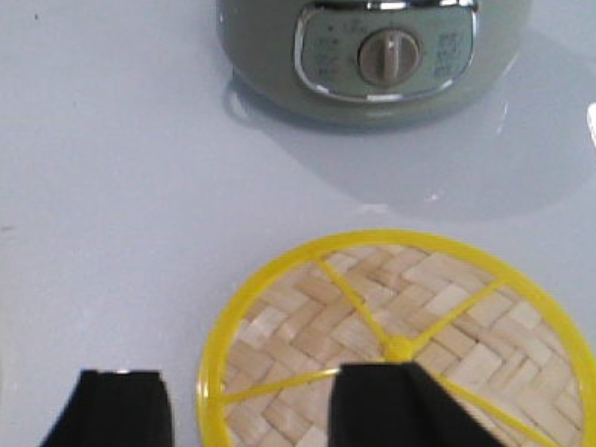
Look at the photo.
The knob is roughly 4.1 centimetres across.
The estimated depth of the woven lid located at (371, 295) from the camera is 43.7 centimetres.
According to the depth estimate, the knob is 49.6 centimetres from the camera.
